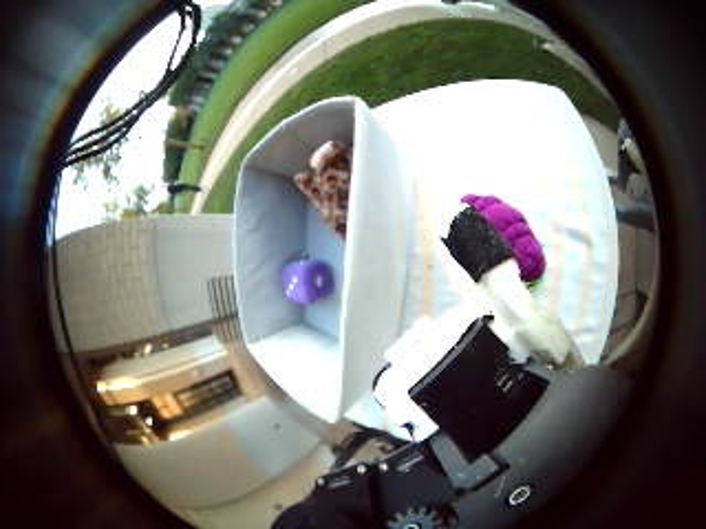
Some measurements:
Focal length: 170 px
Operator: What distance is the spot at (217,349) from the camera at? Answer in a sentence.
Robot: The z-distance from the camera to the spot at (217,349) is 170.6 inches.
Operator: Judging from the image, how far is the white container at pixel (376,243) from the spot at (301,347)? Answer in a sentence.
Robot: From the white container at pixel (376,243) to the spot at (301,347) it is 10.3 inches.
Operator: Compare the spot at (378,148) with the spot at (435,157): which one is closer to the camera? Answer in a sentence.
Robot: Of the spot at (378,148) and the spot at (435,157), the camera is closer to the spot at (378,148).
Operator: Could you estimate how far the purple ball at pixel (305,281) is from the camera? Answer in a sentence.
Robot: The depth of the purple ball at pixel (305,281) is 10.5 inches.
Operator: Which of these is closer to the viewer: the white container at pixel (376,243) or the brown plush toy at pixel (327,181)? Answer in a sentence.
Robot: Of the white container at pixel (376,243) and the brown plush toy at pixel (327,181), the shallower in depth is the white container.
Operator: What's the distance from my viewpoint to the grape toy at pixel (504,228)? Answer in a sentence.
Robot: Along the camera's viewing axis, the grape toy at pixel (504,228) is 5.0 inches out.
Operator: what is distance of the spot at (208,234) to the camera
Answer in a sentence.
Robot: The distance between the lens and the spot at (208,234) is 40.5 inches.
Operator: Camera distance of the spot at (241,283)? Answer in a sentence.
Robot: The depth at the spot at (241,283) is 10.1 inches.
